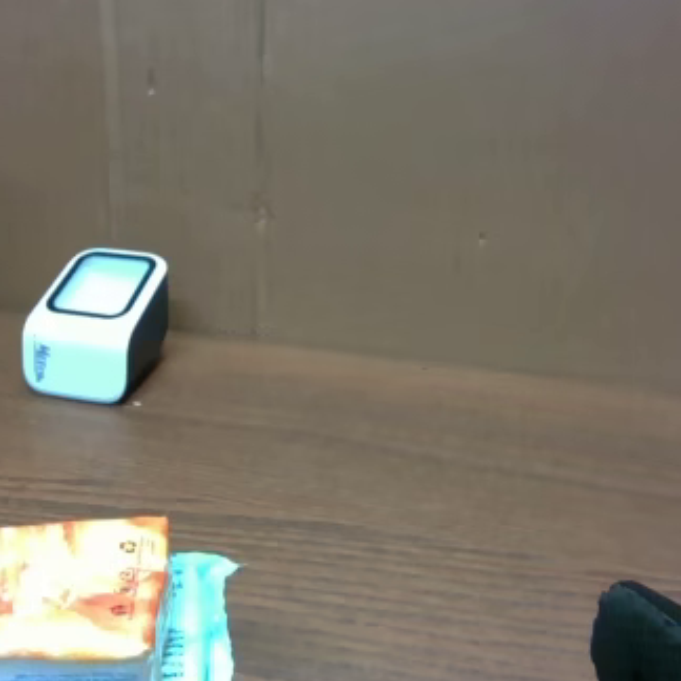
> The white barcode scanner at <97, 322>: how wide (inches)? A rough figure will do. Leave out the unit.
4
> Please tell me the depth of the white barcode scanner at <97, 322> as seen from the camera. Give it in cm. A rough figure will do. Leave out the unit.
52
